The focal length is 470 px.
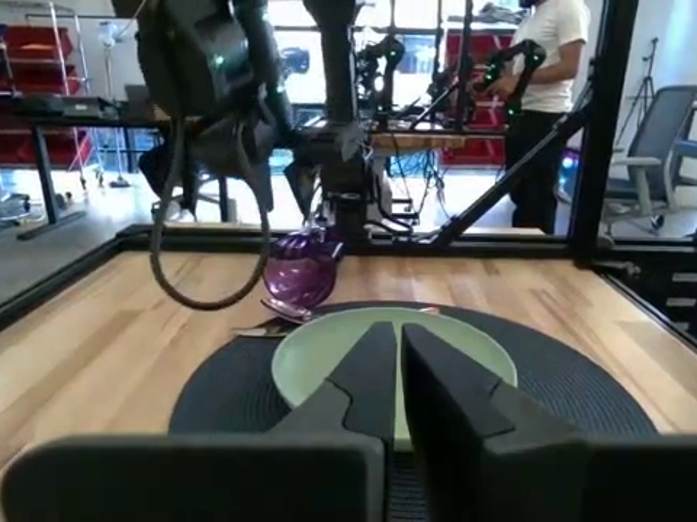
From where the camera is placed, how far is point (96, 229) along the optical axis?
3682 mm

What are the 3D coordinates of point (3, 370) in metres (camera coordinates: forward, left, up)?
(0.423, 0.308, -0.098)

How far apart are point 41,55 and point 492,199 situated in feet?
14.424

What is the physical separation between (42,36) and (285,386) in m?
4.613

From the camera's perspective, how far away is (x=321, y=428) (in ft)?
0.196

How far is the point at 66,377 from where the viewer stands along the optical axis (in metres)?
0.412

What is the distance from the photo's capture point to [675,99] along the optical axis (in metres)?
2.683

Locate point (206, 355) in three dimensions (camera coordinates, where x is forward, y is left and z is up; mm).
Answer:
(450, 135, -91)

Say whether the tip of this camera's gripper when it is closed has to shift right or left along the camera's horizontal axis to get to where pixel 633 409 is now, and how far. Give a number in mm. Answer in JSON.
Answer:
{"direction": "right", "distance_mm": 220}

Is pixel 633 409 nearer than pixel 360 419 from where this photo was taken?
No

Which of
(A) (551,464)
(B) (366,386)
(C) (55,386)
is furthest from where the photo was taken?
(C) (55,386)

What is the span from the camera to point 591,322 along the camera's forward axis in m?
0.524

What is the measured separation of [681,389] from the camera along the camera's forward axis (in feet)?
1.315

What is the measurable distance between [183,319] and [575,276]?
1.721 ft

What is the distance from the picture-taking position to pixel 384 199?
0.741 meters

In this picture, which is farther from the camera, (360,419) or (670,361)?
(670,361)

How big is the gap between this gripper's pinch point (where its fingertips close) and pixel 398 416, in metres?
0.260

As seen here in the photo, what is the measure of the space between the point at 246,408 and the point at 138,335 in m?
0.179

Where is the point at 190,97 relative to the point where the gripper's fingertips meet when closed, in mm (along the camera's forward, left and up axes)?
(240, 129, 140)

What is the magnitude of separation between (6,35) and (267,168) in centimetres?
461.0

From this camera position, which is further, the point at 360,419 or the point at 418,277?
the point at 418,277

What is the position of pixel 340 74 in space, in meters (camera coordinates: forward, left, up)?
(0.596, 0.010, 0.236)

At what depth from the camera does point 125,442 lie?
34 mm

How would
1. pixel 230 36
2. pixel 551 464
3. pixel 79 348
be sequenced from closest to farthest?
pixel 551 464
pixel 230 36
pixel 79 348

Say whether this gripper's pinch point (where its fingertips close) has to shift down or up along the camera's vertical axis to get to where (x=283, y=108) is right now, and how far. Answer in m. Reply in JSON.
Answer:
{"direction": "up", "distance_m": 0.158}

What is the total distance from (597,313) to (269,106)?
43.4 cm

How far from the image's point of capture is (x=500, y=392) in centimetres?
7.0
